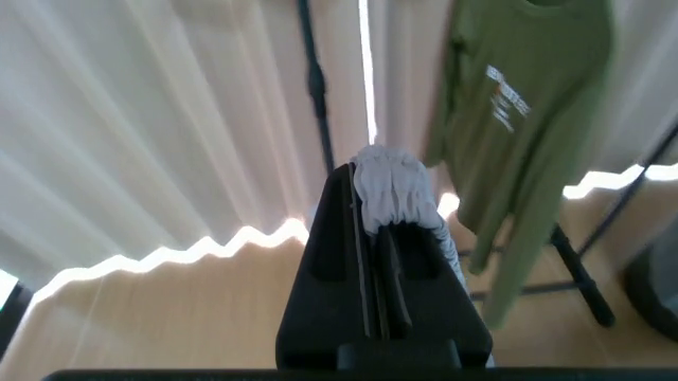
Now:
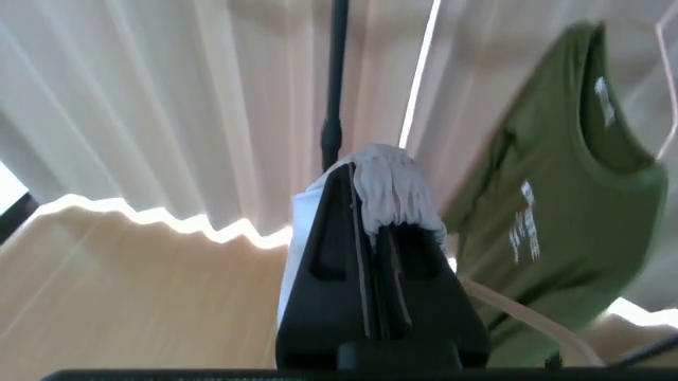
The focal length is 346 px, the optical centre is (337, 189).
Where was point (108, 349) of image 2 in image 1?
out of view
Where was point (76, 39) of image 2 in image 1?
[31, 96]
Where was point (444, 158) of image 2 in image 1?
[409, 90]
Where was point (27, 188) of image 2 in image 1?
[16, 279]
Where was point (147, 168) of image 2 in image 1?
[137, 208]
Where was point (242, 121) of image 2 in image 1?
[218, 121]
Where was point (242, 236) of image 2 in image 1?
[248, 243]
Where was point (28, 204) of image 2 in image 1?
[20, 296]
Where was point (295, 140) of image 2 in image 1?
[273, 121]
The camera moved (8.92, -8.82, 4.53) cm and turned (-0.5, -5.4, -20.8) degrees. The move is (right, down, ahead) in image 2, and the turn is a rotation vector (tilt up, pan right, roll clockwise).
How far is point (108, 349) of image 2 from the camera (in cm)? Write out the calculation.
In image 1: out of view, so can't triangulate
Estimated depth ≈ 108.0 cm
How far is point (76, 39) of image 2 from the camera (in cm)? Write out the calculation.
In image 1: (31, 96)
Lens distortion: small
Corrected for the turn = (31, 96) rotated by (0.5, 5.4, 20.8) degrees = (132, 9)
Shift in x = 132 - 76 = 56 px
Pixels from centre = 132 - 337 = -205 px
Depth = (focal length * move right - pixels from centre * move ahead) / shift = (346 * 8.92 - (-205) * 4.53) / 56 = (3086.32 - (-928.65)) / 56 = 4014.97 / 56 = 71.7 cm
